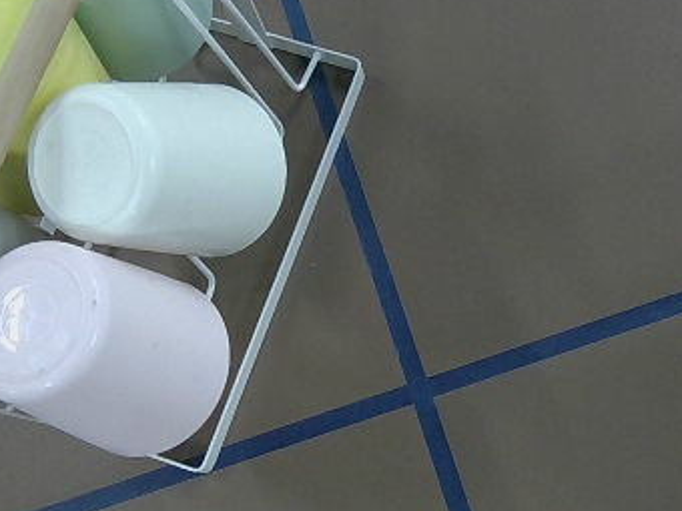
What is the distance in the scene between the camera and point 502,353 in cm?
44.9

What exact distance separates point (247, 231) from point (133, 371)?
85 millimetres

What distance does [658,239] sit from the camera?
451 mm

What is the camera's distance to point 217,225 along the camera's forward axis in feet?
1.215

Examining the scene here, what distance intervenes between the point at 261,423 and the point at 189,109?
0.174 meters

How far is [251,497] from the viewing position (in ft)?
1.478

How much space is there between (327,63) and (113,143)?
19.9 cm

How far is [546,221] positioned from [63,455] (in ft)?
0.882

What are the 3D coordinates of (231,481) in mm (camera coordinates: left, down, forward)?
(53, 110, 454)

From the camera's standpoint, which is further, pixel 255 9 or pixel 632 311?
pixel 255 9

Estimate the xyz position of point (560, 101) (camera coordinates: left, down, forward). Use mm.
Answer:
(-113, -80, 479)

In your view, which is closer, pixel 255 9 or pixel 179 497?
pixel 179 497

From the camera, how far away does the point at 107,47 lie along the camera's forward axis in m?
0.401

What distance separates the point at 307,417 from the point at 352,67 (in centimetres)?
18.7

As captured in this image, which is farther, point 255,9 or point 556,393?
point 255,9

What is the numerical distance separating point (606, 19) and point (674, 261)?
0.135m

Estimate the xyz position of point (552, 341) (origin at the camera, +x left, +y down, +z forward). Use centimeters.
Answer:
(-10.3, 4.2, 44.7)

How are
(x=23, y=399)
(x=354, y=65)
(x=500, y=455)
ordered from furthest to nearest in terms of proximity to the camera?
(x=354, y=65), (x=500, y=455), (x=23, y=399)

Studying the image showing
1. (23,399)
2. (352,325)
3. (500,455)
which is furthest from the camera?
(352,325)

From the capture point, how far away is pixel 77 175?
339 mm

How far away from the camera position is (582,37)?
0.487 metres

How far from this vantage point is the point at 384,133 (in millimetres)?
491

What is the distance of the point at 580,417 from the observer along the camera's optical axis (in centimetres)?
43.5
